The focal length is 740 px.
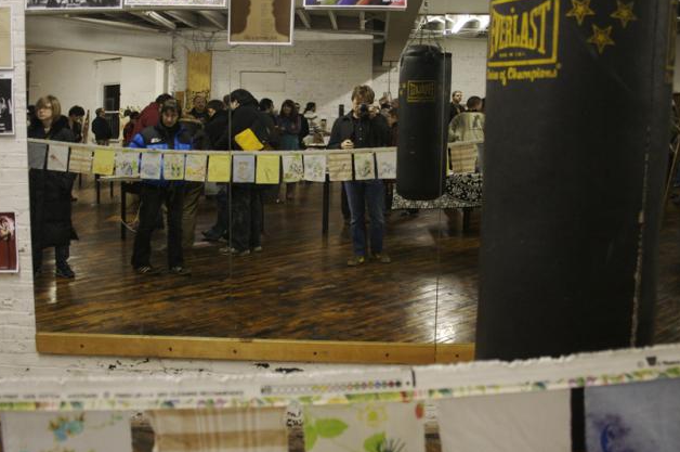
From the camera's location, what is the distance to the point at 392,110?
359cm

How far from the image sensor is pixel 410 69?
3.57 m

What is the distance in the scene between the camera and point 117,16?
3.39 m

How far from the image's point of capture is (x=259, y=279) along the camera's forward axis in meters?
3.67

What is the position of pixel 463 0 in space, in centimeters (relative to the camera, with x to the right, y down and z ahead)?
(55, -100, 328)

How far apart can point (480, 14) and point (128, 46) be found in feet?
5.25

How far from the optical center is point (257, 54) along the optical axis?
3.42m

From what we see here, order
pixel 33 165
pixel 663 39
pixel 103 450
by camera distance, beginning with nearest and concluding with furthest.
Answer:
pixel 103 450, pixel 663 39, pixel 33 165

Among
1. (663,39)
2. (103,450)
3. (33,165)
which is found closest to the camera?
(103,450)

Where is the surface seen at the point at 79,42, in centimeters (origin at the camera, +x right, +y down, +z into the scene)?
(-120, -84, 341)

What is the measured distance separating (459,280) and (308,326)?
770mm

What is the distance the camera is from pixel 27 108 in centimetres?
341

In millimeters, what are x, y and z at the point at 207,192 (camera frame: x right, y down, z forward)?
(-651, -165, 3652)

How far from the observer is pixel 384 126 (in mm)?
3613

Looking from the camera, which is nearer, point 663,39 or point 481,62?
point 663,39

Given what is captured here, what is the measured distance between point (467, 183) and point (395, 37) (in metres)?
0.77

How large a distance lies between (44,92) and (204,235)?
0.99 meters

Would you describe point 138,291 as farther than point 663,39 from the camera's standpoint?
Yes

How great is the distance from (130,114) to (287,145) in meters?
0.78

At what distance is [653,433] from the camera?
1.42 metres

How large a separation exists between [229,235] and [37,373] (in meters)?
1.12

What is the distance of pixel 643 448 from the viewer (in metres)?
1.42

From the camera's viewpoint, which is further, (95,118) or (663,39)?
(95,118)
